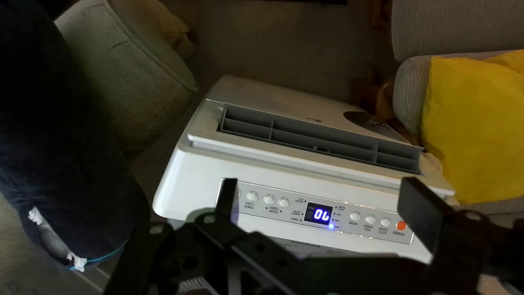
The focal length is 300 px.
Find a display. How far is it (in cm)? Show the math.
Position in the image: (319, 211)
Edges: (305, 211), (330, 216)
Span in the image = √((330 − 305)² + (216 − 211)²) = 25 px
Physical span ≈ 4.0 cm
Distance from the camera = focal length × physical span / span in the image = 300 × 4.0 / 25 = 48.0 cm
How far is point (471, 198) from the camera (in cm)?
83.0
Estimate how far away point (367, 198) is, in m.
0.462
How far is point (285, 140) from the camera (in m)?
0.508
